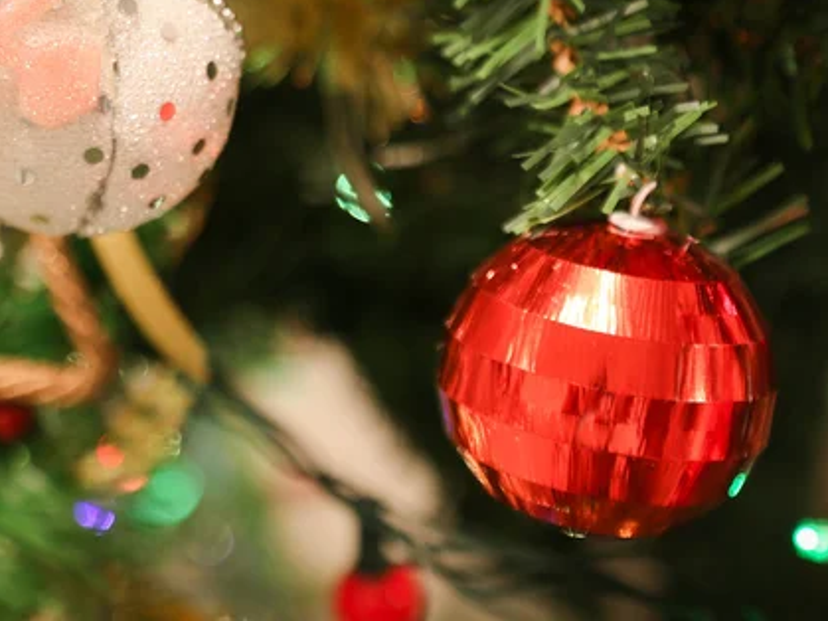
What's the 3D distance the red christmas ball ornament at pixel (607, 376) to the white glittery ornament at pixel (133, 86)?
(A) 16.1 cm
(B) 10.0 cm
B
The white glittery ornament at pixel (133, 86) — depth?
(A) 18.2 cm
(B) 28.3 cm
B
